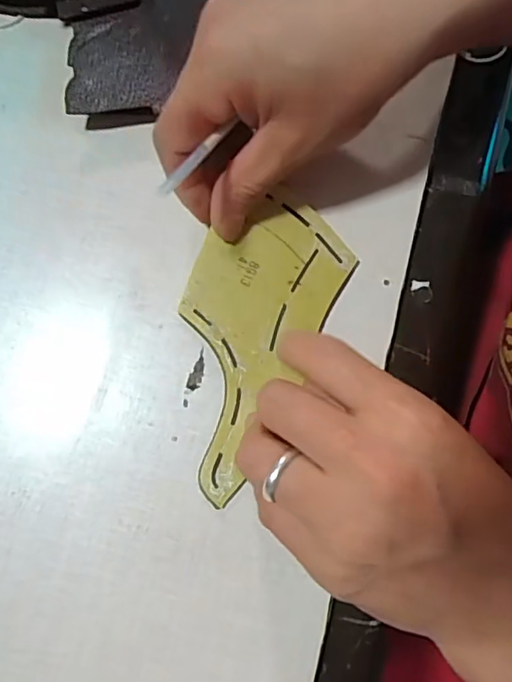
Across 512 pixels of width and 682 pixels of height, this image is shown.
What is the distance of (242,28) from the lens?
201mm

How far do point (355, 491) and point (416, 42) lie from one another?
0.166 metres

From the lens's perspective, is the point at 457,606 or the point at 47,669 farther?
the point at 47,669

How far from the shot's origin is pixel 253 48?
200mm

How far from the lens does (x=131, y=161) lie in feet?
0.927

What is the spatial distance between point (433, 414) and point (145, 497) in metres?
0.137

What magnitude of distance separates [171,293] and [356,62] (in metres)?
0.130

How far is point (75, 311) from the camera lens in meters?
0.269

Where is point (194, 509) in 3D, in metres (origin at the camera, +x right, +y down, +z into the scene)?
(-0.028, 0.077, 0.251)

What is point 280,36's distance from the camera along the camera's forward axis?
0.199 meters

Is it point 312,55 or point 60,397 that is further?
point 60,397

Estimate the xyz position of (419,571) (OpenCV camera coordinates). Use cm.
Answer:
(5.4, 7.7, 18.1)

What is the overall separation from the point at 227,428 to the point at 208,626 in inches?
3.43

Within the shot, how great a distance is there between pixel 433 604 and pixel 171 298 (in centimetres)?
17.2

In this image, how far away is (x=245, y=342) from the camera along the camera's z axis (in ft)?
0.856

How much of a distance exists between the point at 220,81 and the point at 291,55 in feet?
0.090

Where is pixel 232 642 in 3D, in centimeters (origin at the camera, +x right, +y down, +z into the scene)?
(-1.0, 13.3, 24.0)

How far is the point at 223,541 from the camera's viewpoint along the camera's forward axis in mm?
249

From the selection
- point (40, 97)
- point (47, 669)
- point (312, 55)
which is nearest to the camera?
point (312, 55)

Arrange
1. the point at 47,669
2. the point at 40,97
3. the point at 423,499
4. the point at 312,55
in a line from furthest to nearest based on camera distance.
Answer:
1. the point at 40,97
2. the point at 47,669
3. the point at 312,55
4. the point at 423,499

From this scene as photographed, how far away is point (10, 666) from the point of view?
0.241 m

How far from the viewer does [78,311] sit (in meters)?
0.269

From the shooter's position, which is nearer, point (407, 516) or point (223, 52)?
point (407, 516)
